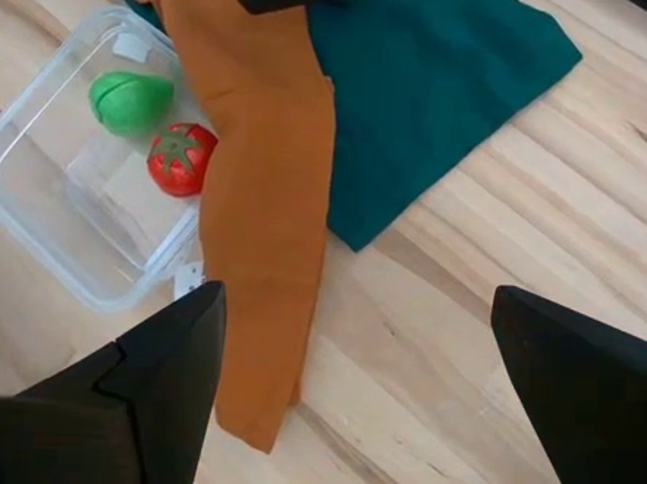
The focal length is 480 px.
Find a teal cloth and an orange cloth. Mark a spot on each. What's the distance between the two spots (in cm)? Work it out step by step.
Teal cloth: at (440, 53), depth ≈ 36.6 cm
Orange cloth: at (261, 87), depth ≈ 30.1 cm
Difference in the image plane ≈ 13.9 cm
Depth difference = 36.6 − 30.1 = 6.5 cm
Distance = √(difference in the image plane² + depth difference²) = √(13.9² + 6.5²) = 15.3 cm
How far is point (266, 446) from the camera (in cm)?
30.8
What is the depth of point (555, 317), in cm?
8.7
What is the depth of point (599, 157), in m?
0.341
